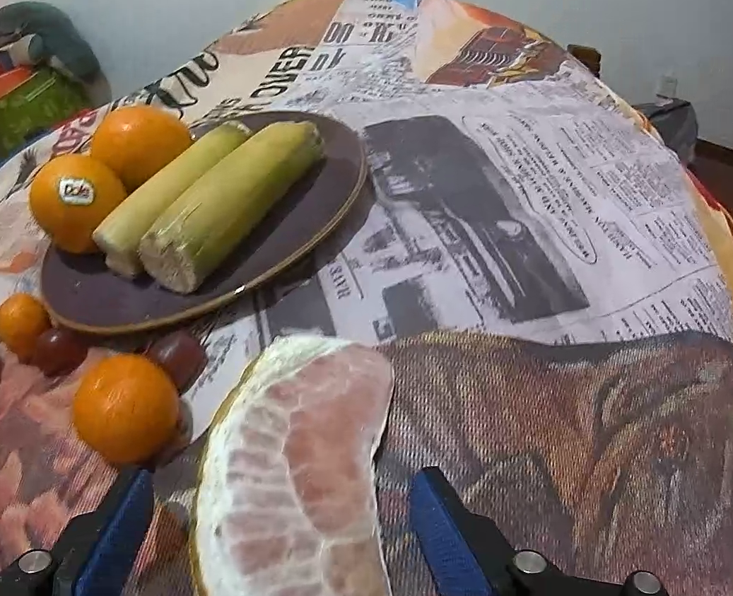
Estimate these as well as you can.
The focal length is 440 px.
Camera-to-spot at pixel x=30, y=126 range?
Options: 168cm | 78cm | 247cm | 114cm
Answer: 114cm
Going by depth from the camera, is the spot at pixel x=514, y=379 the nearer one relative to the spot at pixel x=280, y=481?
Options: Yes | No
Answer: No
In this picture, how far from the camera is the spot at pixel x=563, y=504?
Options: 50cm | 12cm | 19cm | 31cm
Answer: 12cm
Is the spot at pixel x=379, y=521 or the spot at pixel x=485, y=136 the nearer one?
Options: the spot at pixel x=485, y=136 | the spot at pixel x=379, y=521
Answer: the spot at pixel x=379, y=521
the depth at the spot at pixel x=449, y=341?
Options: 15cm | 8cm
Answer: 15cm
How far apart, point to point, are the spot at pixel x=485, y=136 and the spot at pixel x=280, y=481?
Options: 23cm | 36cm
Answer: 23cm
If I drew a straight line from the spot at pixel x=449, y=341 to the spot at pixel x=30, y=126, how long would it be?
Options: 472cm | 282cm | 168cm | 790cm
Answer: 168cm
